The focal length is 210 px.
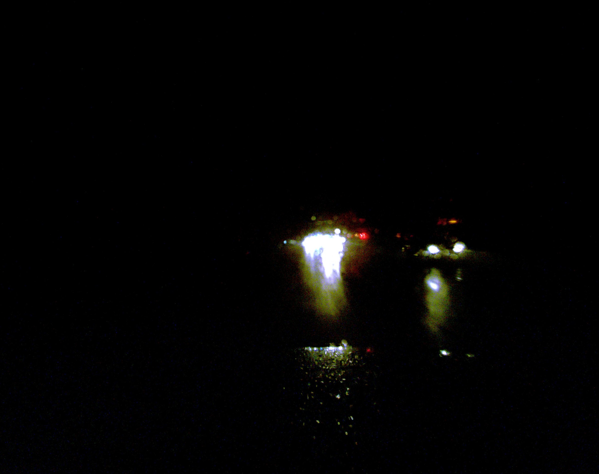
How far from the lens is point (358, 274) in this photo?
905 centimetres

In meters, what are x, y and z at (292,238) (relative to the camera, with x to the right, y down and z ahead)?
(-2.99, -0.38, 78.16)

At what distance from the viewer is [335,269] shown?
10.6 metres

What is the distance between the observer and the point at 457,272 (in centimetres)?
890

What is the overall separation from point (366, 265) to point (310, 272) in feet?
12.7

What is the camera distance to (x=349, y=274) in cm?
913

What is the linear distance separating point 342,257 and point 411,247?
17.4 ft

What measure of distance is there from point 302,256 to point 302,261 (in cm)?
462

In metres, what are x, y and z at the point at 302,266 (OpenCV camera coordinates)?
(0.10, 1.56, 11.92)

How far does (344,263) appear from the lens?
12584 mm

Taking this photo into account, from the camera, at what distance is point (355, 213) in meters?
56.8

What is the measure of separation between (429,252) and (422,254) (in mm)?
373

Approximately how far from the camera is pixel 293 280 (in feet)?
27.8

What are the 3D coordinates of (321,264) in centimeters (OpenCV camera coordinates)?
(124, 152, 1260)

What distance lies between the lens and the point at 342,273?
9256 millimetres

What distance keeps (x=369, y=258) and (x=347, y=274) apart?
682 centimetres

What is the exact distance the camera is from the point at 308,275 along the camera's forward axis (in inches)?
360
